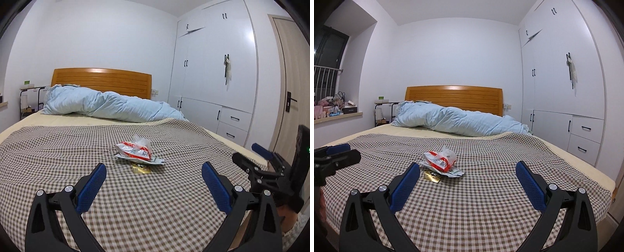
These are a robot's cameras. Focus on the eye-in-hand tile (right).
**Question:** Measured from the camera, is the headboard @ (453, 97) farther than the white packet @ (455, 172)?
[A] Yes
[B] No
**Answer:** [A] Yes

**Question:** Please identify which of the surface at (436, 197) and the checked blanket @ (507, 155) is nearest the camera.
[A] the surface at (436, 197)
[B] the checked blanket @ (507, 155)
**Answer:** [A] the surface at (436, 197)

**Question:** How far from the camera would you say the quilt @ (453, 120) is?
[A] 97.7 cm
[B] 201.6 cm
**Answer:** [A] 97.7 cm

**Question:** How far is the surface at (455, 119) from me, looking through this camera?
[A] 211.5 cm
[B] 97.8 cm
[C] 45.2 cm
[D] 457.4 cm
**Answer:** [B] 97.8 cm

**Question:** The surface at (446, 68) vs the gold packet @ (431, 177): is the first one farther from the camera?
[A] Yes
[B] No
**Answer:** [A] Yes

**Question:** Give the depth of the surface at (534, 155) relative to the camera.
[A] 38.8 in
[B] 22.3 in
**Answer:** [B] 22.3 in

